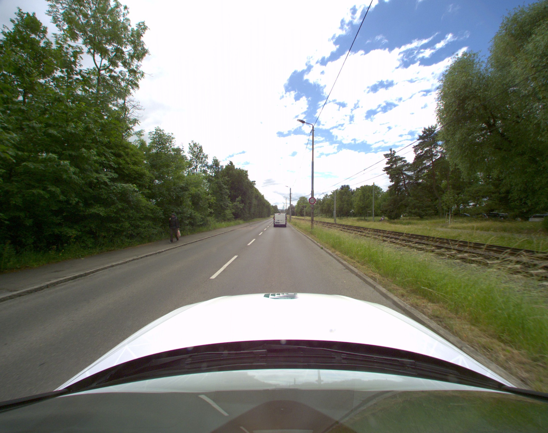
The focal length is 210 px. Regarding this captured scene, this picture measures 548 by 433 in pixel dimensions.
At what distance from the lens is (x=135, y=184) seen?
10553 millimetres

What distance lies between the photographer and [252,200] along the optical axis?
185 ft

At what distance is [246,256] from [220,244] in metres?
4.02

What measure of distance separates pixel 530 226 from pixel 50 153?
1244 inches

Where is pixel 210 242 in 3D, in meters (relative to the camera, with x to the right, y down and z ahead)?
(-4.18, 1.65, 12.72)

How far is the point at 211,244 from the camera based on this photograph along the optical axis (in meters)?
11.6

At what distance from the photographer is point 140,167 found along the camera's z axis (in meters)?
11.8

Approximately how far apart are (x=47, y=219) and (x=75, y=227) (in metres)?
1.11

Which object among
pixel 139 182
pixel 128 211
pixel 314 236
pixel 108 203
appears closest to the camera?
pixel 108 203

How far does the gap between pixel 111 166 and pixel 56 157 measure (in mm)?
2339

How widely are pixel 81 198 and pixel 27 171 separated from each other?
5.25ft

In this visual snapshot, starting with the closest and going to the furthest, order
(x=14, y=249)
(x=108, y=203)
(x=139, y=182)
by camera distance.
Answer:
(x=14, y=249), (x=108, y=203), (x=139, y=182)

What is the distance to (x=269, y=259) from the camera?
7.26 metres

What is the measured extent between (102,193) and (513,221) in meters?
31.7

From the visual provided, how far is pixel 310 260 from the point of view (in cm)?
705

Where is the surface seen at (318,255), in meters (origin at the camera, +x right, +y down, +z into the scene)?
(1.60, 1.53, 7.99)

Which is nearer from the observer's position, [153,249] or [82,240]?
[82,240]

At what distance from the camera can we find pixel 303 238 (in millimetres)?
14062

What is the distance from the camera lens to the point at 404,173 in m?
39.1

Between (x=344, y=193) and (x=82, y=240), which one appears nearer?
(x=82, y=240)

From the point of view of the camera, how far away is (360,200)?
54.0 m

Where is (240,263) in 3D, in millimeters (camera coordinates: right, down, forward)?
(-1217, 1551, 6736)

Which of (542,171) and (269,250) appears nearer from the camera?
(269,250)
